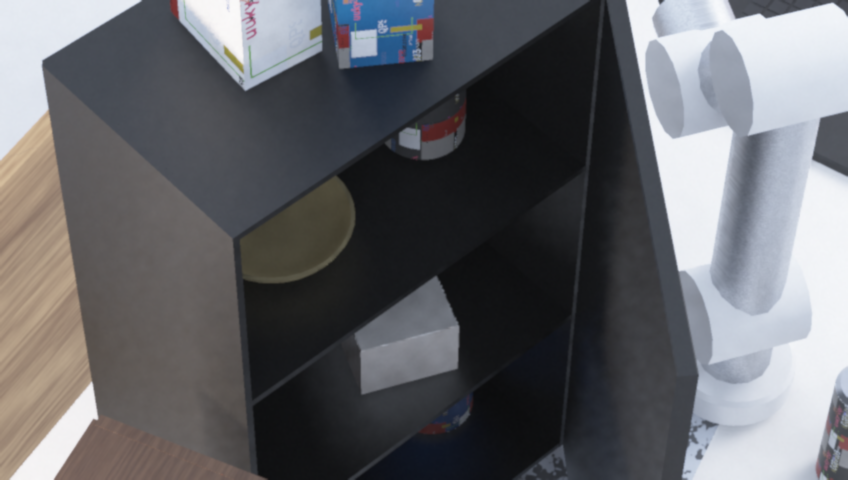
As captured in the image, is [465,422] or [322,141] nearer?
[322,141]

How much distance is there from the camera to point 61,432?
2.203 metres

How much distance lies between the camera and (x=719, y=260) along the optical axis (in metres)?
2.095

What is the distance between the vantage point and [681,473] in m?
1.634

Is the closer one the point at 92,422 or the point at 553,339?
the point at 92,422

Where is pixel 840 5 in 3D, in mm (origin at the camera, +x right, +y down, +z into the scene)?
(425, -239, 2530)

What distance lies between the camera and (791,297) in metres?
2.129

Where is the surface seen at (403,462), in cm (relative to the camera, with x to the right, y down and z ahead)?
(-1.8, 19.6, 217.9)

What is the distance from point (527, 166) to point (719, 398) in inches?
15.49

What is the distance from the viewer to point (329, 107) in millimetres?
1686

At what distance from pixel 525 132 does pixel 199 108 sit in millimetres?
333

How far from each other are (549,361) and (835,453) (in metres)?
0.258

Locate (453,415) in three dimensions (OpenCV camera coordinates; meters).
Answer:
(0.026, 0.154, 2.180)

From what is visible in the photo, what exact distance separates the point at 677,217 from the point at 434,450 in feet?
1.180

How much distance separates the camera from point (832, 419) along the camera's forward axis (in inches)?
82.83

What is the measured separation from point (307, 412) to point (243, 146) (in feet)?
1.244

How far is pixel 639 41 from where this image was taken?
2.513 m

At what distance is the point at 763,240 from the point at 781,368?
208 mm

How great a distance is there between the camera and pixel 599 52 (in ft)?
5.932

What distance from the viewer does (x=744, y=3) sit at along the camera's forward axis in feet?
8.306
